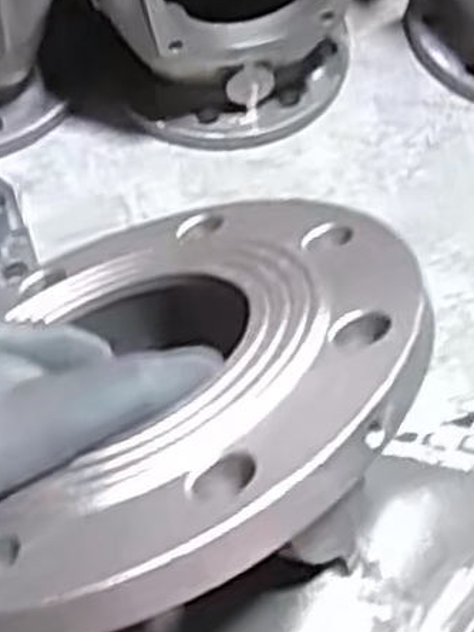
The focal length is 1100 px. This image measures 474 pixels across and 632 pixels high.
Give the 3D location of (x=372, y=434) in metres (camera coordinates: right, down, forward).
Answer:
(0.039, 0.034, 0.314)

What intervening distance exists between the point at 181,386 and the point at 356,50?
0.64m

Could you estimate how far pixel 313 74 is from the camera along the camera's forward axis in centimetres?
89.5

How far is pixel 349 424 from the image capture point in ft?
1.00

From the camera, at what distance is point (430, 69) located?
91.5 centimetres

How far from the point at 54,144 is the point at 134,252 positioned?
1.580 feet

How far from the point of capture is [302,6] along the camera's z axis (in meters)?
0.78

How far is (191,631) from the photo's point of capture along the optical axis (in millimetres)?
374

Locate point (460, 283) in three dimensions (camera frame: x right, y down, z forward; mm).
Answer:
(169, -24, 820)

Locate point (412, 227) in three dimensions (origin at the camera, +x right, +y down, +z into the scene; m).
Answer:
(0.137, -0.070, 0.849)

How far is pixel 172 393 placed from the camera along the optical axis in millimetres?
343

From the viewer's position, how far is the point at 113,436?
33.4cm

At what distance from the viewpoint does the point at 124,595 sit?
291 mm

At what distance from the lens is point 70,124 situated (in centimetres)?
91.0
